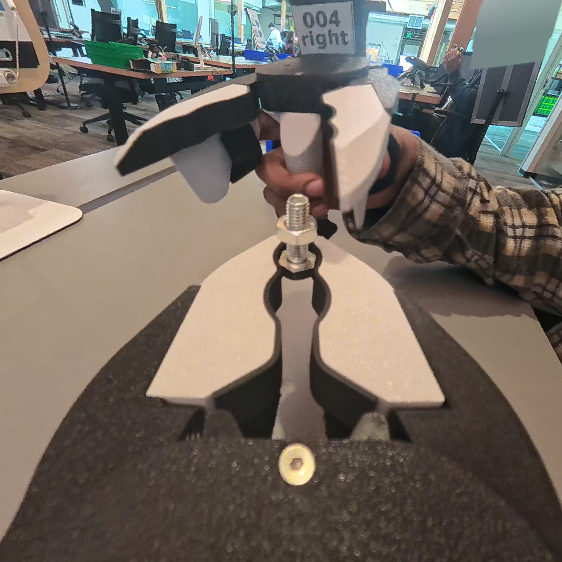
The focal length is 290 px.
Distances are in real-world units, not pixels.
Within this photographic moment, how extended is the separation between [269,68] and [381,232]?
0.172m

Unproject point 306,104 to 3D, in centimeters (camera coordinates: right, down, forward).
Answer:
(1.7, -10.6, 16.8)

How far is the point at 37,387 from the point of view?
0.740 feet

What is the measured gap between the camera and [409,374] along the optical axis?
0.225 feet

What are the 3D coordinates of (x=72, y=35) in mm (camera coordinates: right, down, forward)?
(-2792, -3367, 4008)

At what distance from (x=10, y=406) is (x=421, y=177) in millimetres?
349

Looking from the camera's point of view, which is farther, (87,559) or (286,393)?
(286,393)

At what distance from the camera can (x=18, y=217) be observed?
0.387 metres

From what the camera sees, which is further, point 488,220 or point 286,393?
point 488,220

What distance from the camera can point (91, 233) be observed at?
1.243ft

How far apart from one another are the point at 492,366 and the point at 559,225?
17.0 centimetres

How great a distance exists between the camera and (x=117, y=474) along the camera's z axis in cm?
5.2

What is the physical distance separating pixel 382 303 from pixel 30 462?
0.226 m

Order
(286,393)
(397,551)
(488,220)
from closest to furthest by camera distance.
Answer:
1. (397,551)
2. (286,393)
3. (488,220)

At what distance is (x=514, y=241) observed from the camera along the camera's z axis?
29.1 centimetres

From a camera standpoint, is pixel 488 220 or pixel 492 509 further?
pixel 488 220

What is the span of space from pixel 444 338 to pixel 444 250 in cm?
26.9

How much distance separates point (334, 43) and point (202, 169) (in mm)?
117

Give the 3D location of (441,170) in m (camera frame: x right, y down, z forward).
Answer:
(0.150, -0.103, 0.256)

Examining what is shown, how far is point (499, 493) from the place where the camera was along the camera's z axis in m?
0.050

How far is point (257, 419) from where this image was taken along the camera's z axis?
21.4 cm

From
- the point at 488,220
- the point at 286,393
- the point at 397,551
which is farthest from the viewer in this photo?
the point at 488,220

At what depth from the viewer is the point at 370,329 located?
8.0 cm
